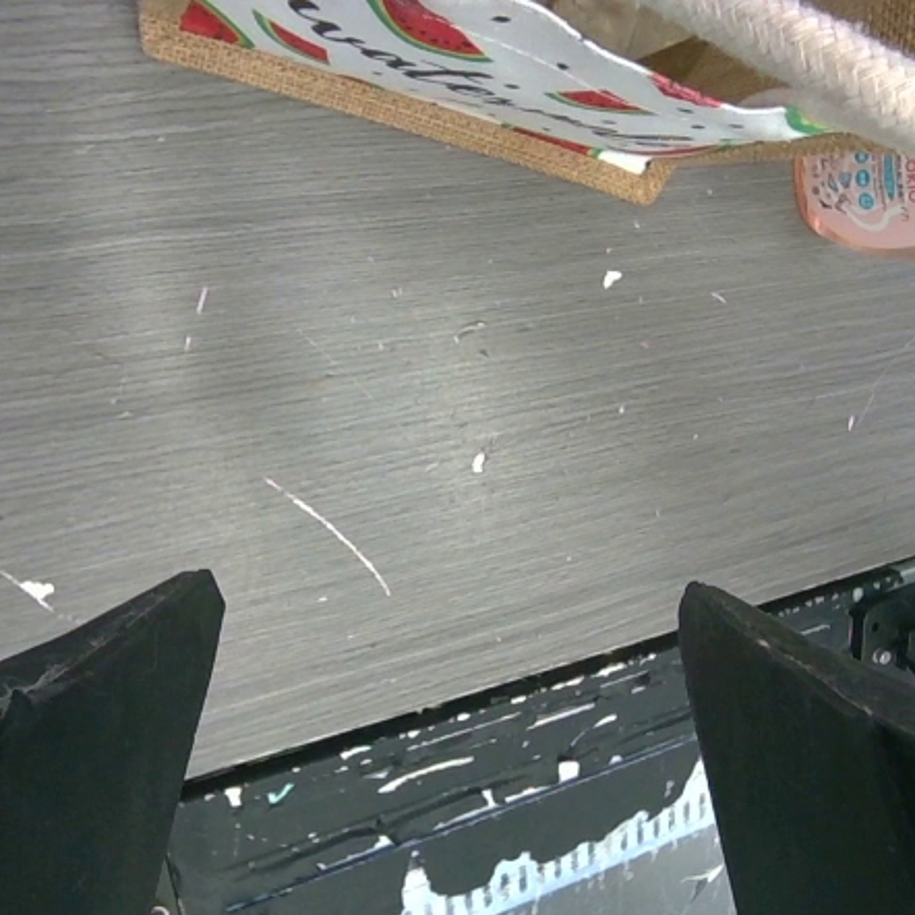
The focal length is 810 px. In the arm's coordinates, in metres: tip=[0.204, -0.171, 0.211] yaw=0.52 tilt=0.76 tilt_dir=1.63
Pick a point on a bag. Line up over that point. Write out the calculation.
Bag: pixel (493, 77)
Where the gripper would land: (254, 441)
Offset right in the image: about 0.054 m
Offset up in the image: about 0.118 m
Image right, in the arm's axes = (cos(yaw), sin(yaw)) = (cos(0.52), sin(0.52)) = (0.868, 0.497)
Image up, in the arm's axes = (-sin(yaw), cos(yaw)) = (-0.497, 0.868)
Move = offset right * image right + offset up * image up = 0.054 * (0.868, 0.497) + 0.118 * (-0.497, 0.868) = (-0.012, 0.129) m
New position = tip + move = (0.204, -0.171) + (-0.012, 0.129) = (0.192, -0.042) m
Distance to move = sqrt((-0.012)^2 + 0.129^2) = 0.130 m
Lined up before the move (within 0.02 m)? 0.130 >= 0.02, so no
